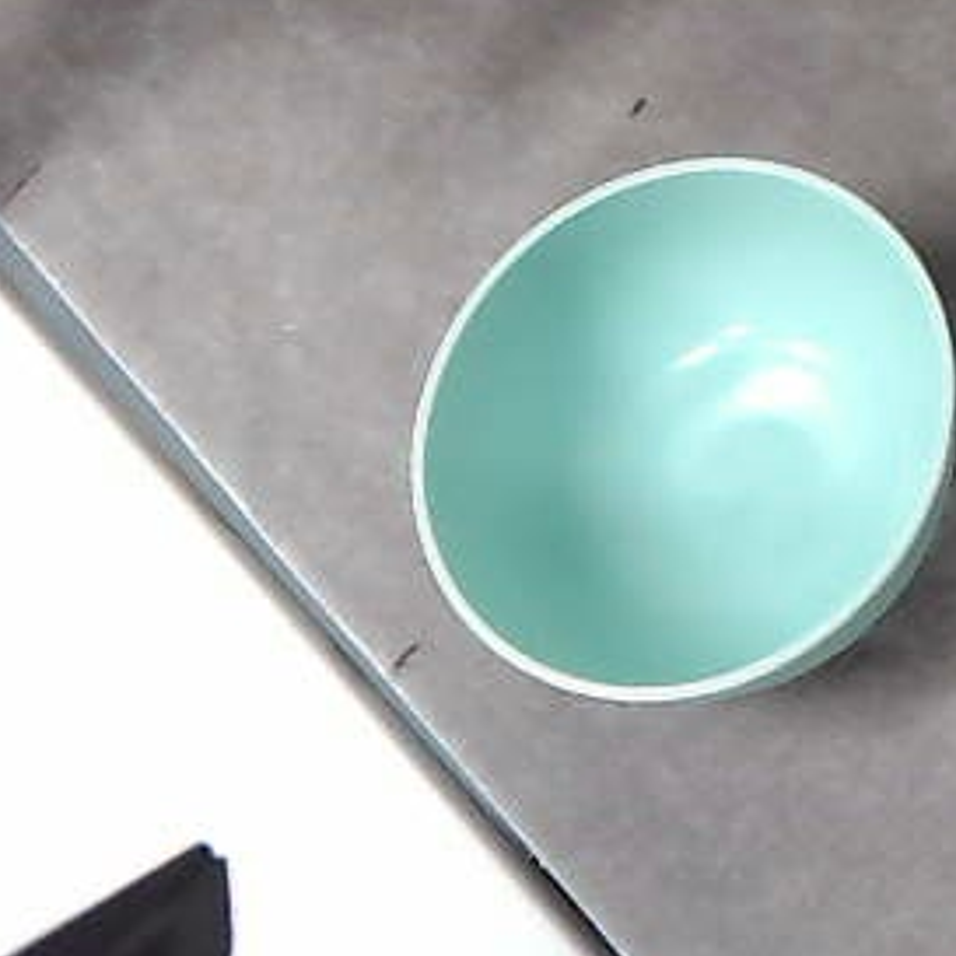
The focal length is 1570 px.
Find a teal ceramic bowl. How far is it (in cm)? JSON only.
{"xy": [688, 407], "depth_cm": 38.1}
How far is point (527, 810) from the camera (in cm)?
36.8
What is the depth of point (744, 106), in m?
0.410
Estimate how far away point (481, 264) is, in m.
0.424
